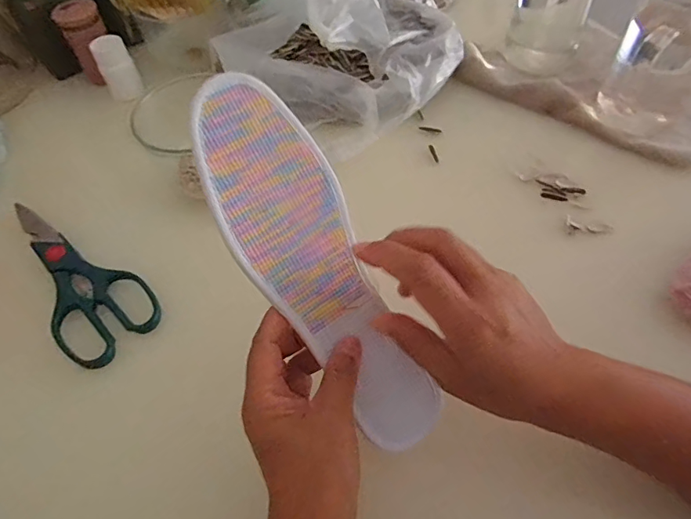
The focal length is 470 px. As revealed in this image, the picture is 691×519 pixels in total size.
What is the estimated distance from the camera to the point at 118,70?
0.538 meters

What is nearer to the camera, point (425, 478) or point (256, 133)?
point (256, 133)

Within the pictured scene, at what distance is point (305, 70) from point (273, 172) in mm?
263

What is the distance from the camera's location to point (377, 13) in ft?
1.496

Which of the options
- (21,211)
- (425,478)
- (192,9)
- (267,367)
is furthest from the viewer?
(192,9)

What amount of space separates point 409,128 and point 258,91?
0.254m

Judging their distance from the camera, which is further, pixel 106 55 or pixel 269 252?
pixel 106 55

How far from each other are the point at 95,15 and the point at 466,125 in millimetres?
440

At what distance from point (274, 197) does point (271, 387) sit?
109mm

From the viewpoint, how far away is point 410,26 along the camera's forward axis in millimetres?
553

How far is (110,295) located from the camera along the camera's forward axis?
0.388 metres

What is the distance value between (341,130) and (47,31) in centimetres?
37.7

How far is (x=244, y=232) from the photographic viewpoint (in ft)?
0.878

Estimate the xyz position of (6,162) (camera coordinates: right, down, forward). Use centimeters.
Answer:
(-35.6, -10.2, 49.2)

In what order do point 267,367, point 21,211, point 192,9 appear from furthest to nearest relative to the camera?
point 192,9 → point 21,211 → point 267,367

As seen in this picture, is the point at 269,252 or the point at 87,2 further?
the point at 87,2

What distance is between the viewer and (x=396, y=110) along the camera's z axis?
1.606 feet

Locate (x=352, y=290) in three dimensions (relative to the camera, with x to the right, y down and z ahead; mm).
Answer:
(5, 19, 293)

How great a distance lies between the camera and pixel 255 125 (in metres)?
0.275

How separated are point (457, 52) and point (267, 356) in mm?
404

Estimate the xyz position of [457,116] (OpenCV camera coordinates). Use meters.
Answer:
(0.119, -0.152, 0.500)

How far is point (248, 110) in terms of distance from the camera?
273 mm

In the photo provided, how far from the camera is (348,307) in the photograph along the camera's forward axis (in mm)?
290
